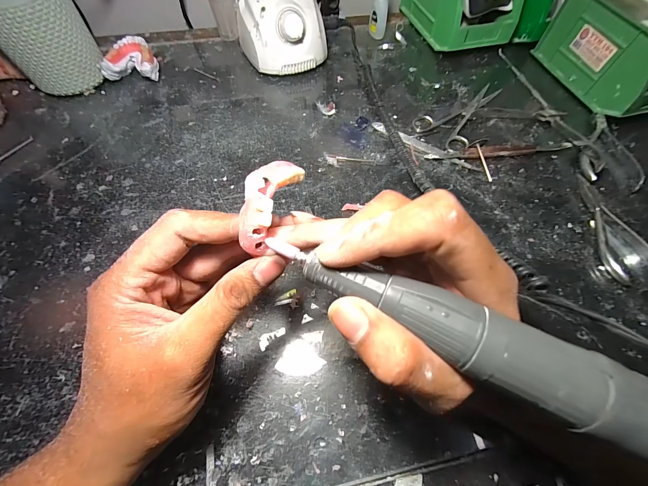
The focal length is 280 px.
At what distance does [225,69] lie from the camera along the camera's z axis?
39.8 cm

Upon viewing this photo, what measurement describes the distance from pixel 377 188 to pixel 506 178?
0.146 meters

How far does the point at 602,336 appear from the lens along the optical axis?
231 millimetres

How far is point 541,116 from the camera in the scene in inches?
13.96

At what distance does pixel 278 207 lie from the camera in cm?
28.6

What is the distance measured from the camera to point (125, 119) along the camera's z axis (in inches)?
13.56

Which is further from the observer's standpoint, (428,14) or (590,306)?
(428,14)

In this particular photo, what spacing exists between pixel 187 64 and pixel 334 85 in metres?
0.209

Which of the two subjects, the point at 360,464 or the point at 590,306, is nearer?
the point at 360,464

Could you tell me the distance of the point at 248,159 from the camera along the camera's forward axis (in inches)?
12.63

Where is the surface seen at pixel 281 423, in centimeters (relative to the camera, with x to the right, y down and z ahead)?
(-3.0, 12.8, 20.1)

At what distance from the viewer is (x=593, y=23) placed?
35.1 centimetres

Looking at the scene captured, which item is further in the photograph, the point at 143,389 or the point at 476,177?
the point at 476,177

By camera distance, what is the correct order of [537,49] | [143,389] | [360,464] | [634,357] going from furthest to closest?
[537,49], [634,357], [360,464], [143,389]

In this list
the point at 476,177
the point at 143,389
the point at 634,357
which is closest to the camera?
the point at 143,389

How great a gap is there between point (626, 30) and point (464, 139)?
21.6 cm

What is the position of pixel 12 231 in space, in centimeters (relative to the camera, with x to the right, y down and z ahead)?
(-29.3, -1.1, 26.7)

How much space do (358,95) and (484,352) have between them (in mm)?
365

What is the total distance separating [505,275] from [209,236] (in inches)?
5.13

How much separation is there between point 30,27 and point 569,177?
59.3 cm

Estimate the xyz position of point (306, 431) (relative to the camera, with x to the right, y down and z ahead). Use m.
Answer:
(-0.012, 0.132, 0.199)

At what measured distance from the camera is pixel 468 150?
318mm

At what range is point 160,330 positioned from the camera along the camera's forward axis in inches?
5.27
